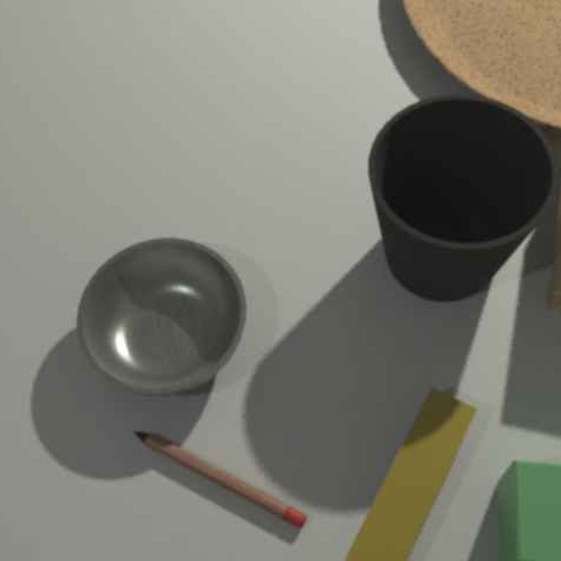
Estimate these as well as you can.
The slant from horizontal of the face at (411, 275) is 81 deg.
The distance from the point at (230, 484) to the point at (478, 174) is 21 cm.
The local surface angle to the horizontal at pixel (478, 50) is 0 deg.
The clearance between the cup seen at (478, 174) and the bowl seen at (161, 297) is 8 cm.
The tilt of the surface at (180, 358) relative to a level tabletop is 0 deg.
